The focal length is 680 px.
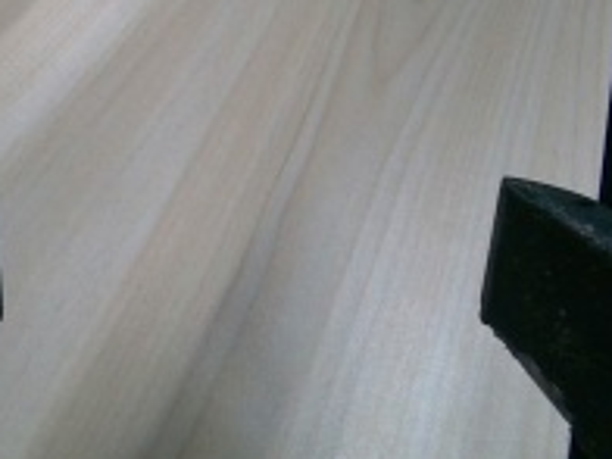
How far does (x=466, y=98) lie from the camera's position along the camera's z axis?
0.209m

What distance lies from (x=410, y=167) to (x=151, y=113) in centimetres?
7.1

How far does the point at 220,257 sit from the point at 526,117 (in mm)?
109

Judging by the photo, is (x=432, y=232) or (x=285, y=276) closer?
(x=285, y=276)

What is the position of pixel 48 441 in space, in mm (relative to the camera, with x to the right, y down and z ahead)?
(-49, 41, 127)

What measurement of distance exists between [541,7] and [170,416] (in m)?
0.187

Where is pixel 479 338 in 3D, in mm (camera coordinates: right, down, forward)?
(40, 25, 171)

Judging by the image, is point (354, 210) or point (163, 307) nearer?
point (163, 307)

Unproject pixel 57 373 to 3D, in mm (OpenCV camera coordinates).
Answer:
(-50, 29, 133)

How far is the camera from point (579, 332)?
0.086 metres

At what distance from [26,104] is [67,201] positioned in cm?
2.9

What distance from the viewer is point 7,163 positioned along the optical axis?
14.8cm

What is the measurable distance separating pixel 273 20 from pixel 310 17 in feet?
0.041

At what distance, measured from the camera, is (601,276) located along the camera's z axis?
0.082m

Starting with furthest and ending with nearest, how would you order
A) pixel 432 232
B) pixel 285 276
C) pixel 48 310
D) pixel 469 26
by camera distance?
pixel 469 26 → pixel 432 232 → pixel 285 276 → pixel 48 310

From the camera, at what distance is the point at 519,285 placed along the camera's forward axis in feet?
0.315

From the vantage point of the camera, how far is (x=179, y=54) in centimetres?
18.0

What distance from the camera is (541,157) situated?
0.207m

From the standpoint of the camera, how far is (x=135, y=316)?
0.472 feet

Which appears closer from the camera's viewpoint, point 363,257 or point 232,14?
point 363,257

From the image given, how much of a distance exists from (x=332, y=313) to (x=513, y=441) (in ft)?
0.155

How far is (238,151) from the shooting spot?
172mm

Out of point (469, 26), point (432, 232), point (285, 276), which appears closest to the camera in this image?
point (285, 276)
